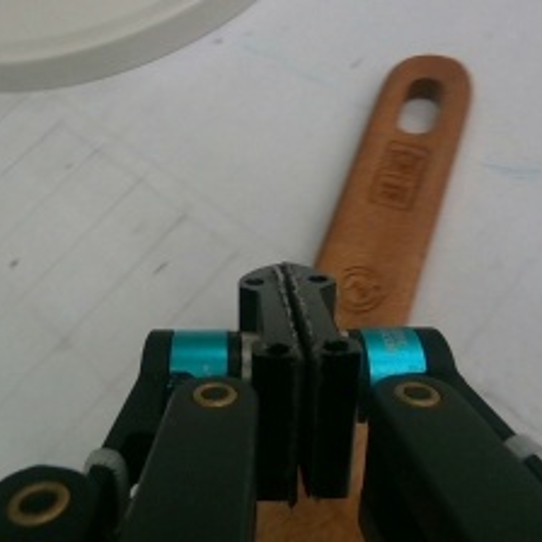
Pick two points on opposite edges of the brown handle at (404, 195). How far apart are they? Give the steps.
Physical size ≈ 2.3 cm
Opposite edges: (349, 179), (439, 206)
Size in pixels = √((439 - 349)² + (206 - 179)²) = 94 px
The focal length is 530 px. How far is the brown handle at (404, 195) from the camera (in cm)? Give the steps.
Depth = focal length × physical size / size in pixels = 530 × 2.3 / 94 = 13.0 cm
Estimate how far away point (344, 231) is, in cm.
13.1
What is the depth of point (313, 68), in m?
0.162
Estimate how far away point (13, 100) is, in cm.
17.8
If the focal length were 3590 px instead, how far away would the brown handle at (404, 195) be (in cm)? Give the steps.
Depth = focal length × physical size / size in pixels = 3590 × 2.3 / 94 = 87.8 cm
